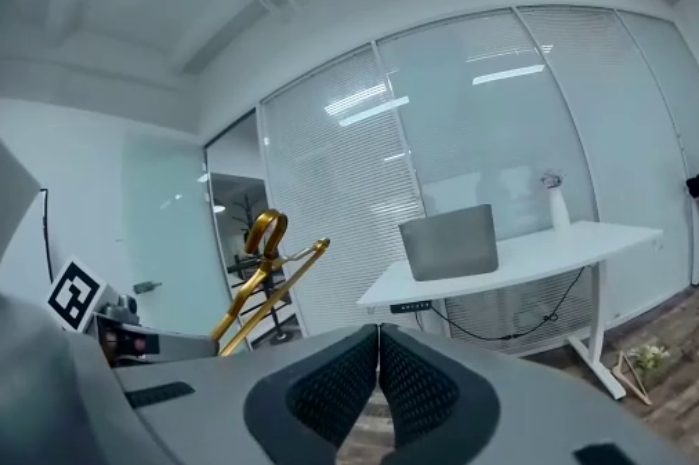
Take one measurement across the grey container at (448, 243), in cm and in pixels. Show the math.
True size ~ 32.2 cm
Edge pixels: (406, 251), (494, 237)
Apparent size = sqrt((494 - 406)**2 + (251 - 237)**2) = 89 px
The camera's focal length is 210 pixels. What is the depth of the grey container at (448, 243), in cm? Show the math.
Distance from the camera = focal length * true size / apparent size = 210 * 32.2 / 89 = 76.0 cm
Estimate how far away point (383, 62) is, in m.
1.26
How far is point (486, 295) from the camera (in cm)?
114.4
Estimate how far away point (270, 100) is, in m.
1.53
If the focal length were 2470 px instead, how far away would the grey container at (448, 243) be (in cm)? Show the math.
Distance from the camera = focal length * true size / apparent size = 2470 * 32.2 / 89 = 893.6 cm
